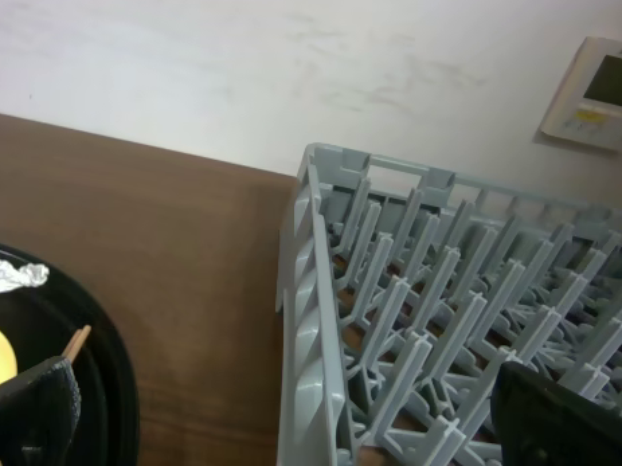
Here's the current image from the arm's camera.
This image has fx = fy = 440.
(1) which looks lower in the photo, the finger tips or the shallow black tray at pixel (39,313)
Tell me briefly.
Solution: The finger tips are lower in the photo.
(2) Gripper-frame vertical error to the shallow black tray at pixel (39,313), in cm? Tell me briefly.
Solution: You'd move 11.5 centimetres down.
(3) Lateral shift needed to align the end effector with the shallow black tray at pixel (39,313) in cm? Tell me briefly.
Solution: For the shallow black tray: 17.4 centimetres left.
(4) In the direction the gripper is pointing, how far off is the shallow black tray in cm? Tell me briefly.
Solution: Close to 18.1 centimetres.
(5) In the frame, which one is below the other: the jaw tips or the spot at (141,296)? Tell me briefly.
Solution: In the frame, the jaw tips are below the spot at (141,296).
